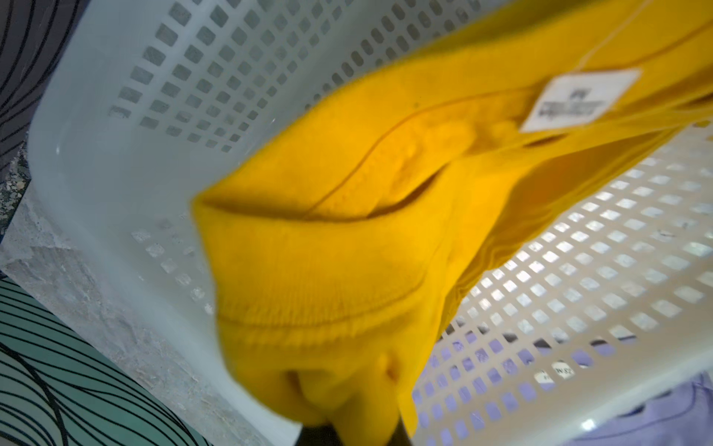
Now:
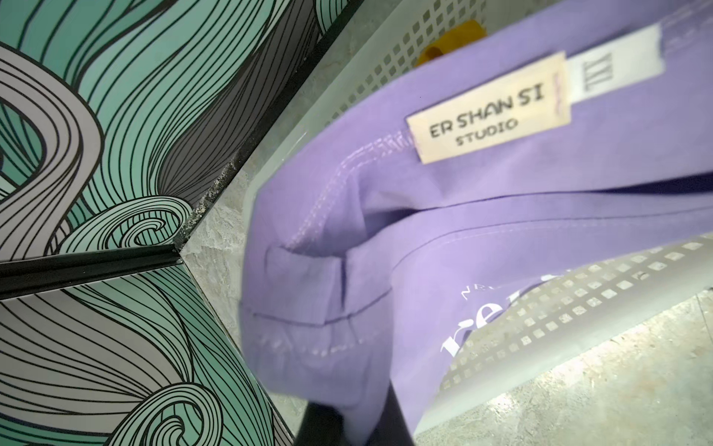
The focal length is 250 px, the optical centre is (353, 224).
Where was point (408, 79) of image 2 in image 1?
moved
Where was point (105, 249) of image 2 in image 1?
out of view
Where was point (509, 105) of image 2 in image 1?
moved
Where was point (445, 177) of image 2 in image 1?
moved
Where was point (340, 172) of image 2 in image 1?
moved
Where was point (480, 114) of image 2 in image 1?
moved
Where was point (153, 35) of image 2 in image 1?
out of view
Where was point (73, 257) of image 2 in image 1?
out of view
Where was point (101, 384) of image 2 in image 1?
out of view
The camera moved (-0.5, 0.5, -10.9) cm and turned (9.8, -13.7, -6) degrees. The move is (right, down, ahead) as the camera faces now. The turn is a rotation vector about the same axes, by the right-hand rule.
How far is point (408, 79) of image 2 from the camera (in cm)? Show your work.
Match in image 1: it moved, so can't triangulate
Depth ~ 6.3 cm
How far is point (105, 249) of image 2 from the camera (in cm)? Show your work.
Match in image 1: out of view, so can't triangulate
Depth ~ 38.5 cm
